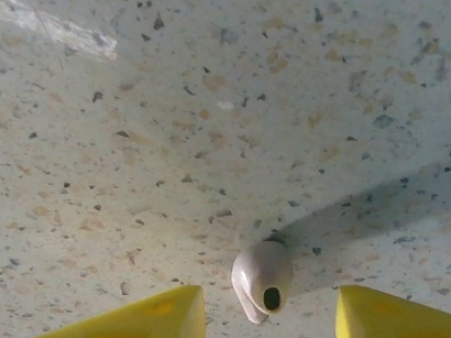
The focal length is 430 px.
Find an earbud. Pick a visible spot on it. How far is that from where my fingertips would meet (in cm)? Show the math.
Where the fingertips would meet: pixel (269, 305), depth ≈ 9.3 cm
Earbud: pixel (263, 270), depth ≈ 9.5 cm
Ahead = object depth - fingertip depth = 9.5 - 9.3 = 0.2 cm
Right of the fingertips ≈ -0.1 cm
Down from the fingertips ≈ -0.7 cm
Distance = sqrt(ahead^2 + right^2 + down^2) = sqrt(0.2^2 + (-0.1)^2 + (-0.7)^2) = 0.7 cm
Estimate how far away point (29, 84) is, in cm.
7.6
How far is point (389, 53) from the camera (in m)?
0.074
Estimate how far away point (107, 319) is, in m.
0.073
